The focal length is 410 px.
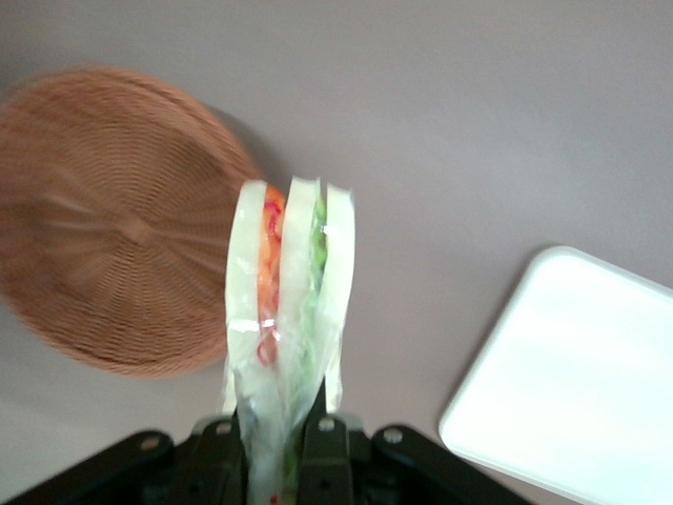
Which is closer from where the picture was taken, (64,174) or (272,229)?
(272,229)

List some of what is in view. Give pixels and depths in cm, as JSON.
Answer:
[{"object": "sandwich", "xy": [289, 316], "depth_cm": 12.9}, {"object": "tray", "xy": [573, 379], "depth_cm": 45.8}, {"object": "basket", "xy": [116, 221], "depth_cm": 42.1}]

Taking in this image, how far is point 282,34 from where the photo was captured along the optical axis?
0.380m

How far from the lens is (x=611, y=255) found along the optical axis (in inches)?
16.56

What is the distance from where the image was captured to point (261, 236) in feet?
0.474

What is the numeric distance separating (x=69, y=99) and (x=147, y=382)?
0.319 m

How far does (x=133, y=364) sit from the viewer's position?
1.395 feet

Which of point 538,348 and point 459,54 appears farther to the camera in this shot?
point 538,348

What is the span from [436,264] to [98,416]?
1.488 feet

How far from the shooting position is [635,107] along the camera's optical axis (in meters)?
0.382

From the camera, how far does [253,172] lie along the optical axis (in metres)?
0.359

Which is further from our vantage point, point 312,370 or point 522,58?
point 522,58

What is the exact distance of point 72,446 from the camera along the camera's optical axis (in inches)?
20.50

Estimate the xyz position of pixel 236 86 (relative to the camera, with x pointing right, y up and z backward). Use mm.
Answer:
(-100, 166, -394)

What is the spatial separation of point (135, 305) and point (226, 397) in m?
0.357

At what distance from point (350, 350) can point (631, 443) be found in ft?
1.145

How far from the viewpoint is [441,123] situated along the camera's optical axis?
39.5 centimetres

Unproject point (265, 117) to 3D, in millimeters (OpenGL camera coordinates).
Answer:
(-73, 138, -401)
